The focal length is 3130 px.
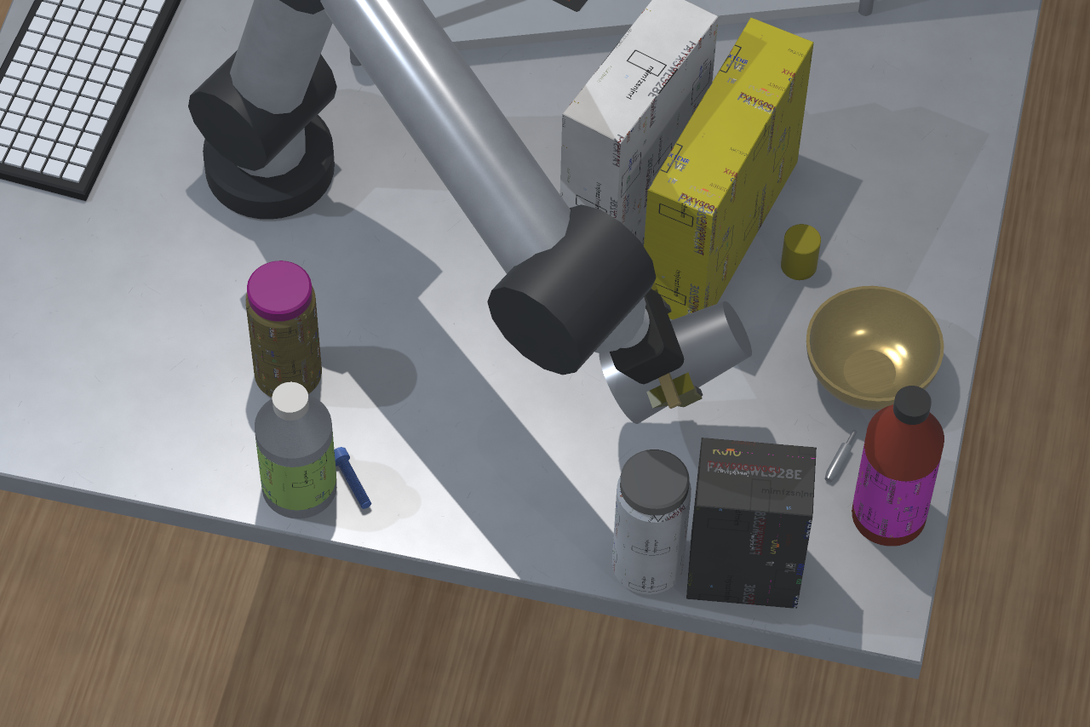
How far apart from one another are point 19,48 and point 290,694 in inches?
38.39

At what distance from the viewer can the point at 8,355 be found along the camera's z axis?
2.795 m

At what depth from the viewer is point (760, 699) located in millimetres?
3632

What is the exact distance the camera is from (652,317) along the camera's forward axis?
255.8 cm

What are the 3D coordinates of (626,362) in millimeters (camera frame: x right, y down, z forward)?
(66, -1, 2557)

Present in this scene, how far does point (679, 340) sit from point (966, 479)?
1.231 metres

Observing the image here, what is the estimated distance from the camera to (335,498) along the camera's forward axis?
2.720 m

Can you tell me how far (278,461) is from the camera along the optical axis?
2.632m

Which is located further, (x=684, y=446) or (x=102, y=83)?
(x=102, y=83)

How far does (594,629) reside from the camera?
144.83 inches

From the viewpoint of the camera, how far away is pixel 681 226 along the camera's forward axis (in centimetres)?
269.9

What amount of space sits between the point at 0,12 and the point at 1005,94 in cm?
168.0

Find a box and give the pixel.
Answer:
(727, 167)

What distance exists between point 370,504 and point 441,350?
0.572 ft

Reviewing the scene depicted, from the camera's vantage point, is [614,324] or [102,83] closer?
[614,324]

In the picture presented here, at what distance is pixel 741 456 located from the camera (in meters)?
2.562

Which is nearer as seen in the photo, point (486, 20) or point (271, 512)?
point (271, 512)

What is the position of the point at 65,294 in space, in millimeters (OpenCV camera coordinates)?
(-434, -63, 2831)
